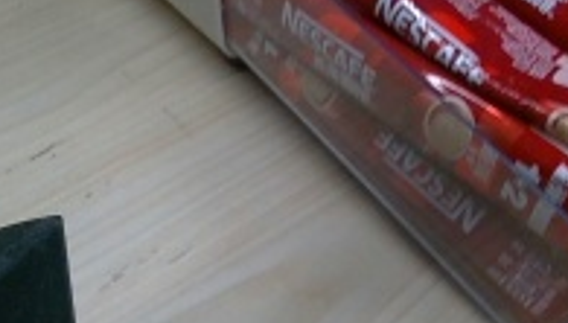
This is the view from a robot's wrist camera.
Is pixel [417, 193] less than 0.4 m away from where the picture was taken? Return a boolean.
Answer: True
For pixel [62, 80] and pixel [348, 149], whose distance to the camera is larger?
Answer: Pixel [62, 80]
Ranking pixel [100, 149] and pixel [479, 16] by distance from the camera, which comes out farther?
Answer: Pixel [100, 149]
